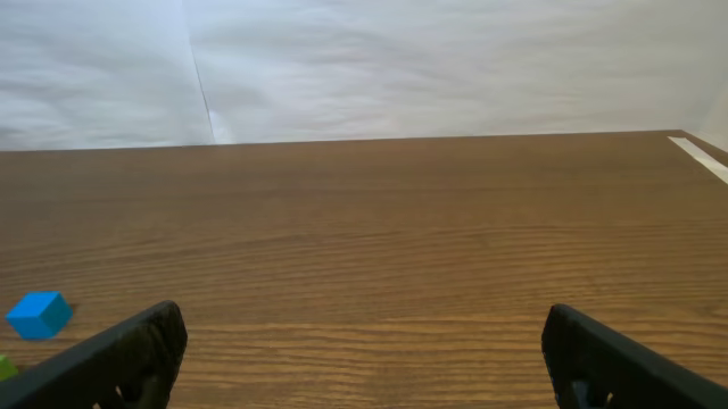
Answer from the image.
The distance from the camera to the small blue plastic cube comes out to 29.7 cm.
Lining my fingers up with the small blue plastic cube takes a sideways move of 26.3 cm left.
